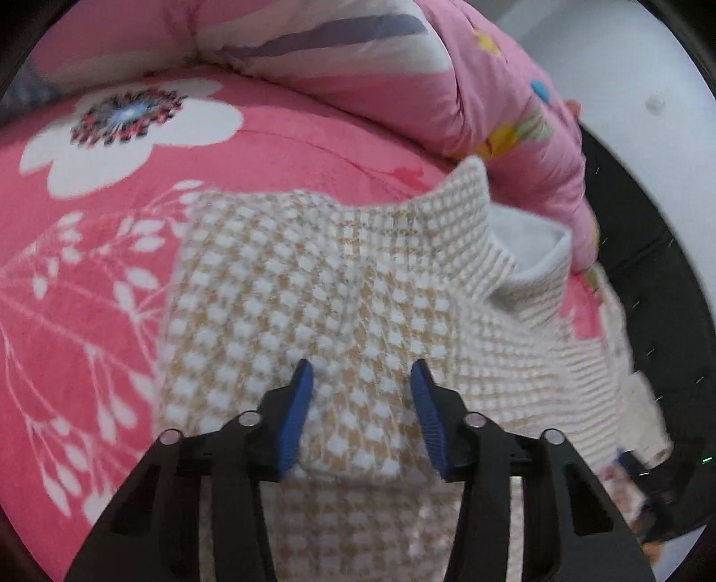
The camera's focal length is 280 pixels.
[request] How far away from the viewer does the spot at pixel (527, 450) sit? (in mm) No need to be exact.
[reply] Around 66 mm.
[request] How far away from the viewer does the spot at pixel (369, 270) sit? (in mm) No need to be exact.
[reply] Around 164 mm.
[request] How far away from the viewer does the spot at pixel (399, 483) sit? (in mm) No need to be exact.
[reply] Around 112 mm.
